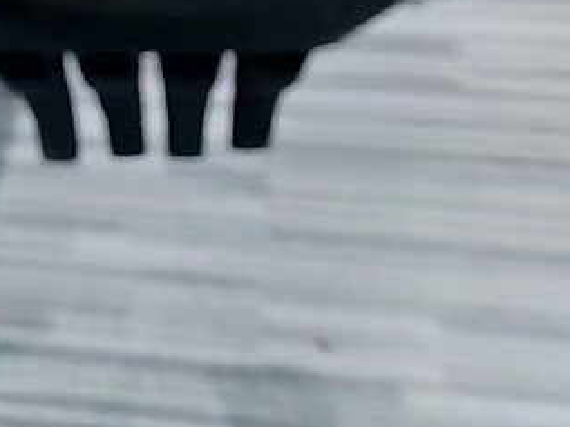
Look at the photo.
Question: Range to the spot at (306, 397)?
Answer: 609 mm.

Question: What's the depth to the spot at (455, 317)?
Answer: 655 mm.

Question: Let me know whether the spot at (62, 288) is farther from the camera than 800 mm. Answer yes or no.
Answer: No.

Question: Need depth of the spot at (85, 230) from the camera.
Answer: 650 mm.

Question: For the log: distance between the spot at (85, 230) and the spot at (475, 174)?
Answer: 493 mm.

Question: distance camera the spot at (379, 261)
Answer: 673 mm.

